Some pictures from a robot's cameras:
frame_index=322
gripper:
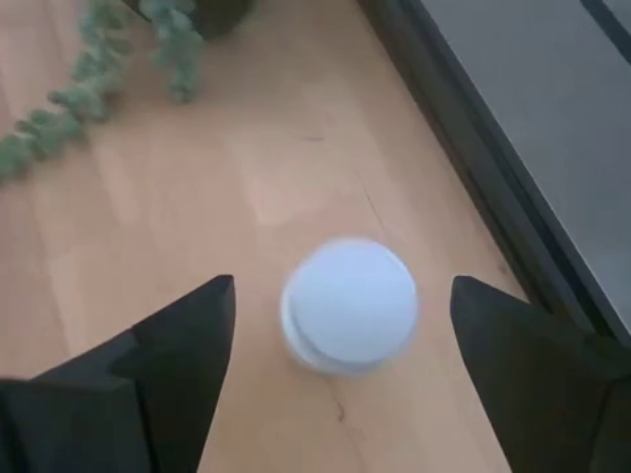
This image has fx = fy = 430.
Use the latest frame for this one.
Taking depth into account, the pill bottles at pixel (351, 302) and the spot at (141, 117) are 6.0 in apart.
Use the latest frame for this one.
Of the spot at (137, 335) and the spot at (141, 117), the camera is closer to the spot at (137, 335).
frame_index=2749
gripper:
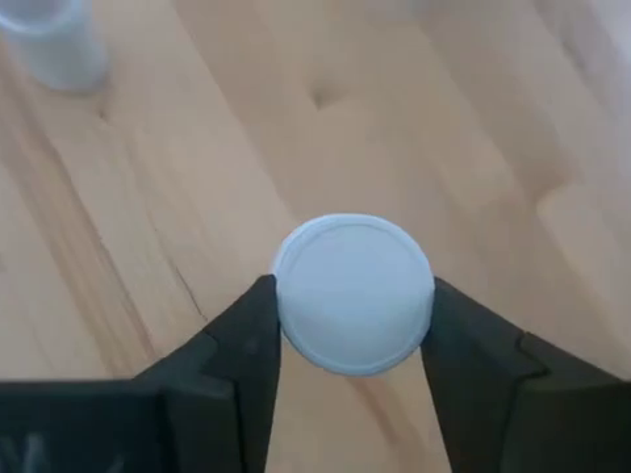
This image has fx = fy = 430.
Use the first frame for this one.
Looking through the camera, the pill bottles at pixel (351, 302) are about 4.7 in away.
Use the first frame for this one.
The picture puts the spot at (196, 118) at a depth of 8.3 in.
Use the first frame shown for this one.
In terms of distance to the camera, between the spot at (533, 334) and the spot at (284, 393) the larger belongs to the spot at (284, 393).
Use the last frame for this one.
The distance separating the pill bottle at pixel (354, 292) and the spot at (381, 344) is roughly 0.5 in.
